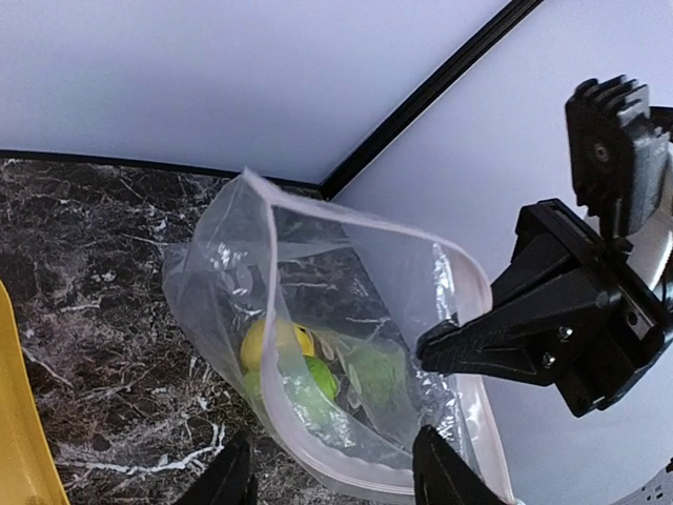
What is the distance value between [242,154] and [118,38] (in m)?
0.298

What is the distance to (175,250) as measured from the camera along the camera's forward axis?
1.355 ft

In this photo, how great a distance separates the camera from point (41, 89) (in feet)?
0.966

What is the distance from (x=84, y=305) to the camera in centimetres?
29.8

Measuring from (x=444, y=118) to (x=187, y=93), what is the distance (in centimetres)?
46.7

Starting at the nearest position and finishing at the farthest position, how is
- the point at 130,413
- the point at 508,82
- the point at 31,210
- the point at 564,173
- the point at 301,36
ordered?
the point at 130,413, the point at 31,210, the point at 301,36, the point at 564,173, the point at 508,82

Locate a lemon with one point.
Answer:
(253, 342)

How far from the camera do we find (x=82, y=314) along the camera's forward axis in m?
0.291

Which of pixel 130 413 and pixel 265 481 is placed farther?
pixel 265 481

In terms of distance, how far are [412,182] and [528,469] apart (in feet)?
2.010

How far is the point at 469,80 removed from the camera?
0.601 m

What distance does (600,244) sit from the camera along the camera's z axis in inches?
5.38

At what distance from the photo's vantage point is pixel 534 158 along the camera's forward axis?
0.539 meters

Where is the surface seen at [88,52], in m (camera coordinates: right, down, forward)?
(-0.265, -0.224, 0.297)

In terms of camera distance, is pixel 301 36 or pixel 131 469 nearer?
pixel 131 469

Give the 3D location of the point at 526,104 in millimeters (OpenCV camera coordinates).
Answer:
(354, -265, 539)

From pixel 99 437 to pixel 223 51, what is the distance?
446mm

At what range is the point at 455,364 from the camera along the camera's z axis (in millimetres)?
143

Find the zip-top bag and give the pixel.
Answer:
(227, 285)
